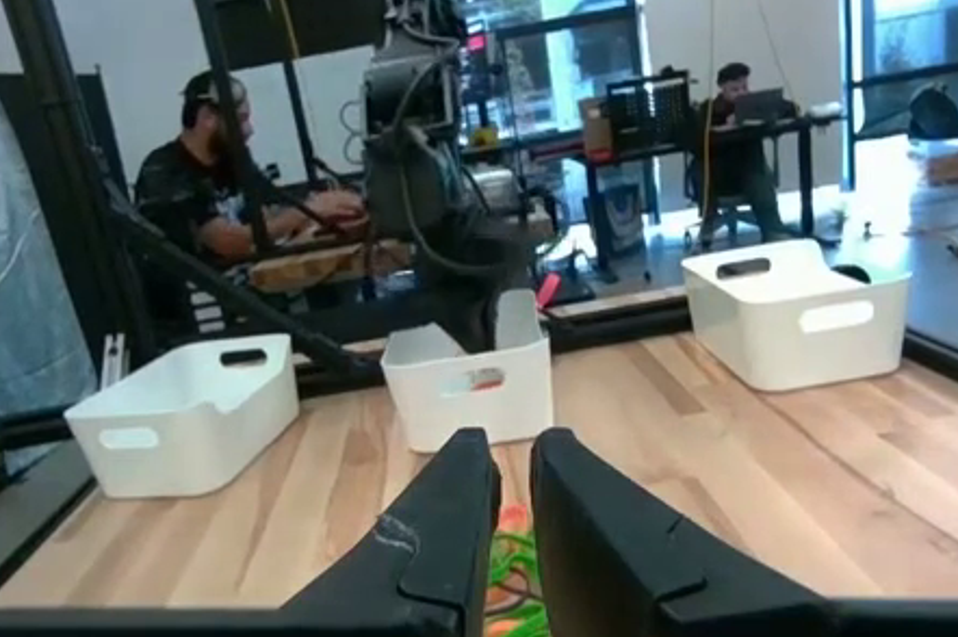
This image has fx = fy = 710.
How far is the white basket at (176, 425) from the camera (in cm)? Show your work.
True size ≈ 19.6 cm
Opposite edges: (93, 473), (292, 370)
Apparent size = sqrt((292 - 93)^2 + (473 - 370)^2) = 224 px
Distance from the camera = focal length * true size / apparent size = 710 * 19.6 / 224 = 62.1 cm
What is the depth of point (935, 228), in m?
3.568
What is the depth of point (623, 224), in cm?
370.1
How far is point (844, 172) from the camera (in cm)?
396.6
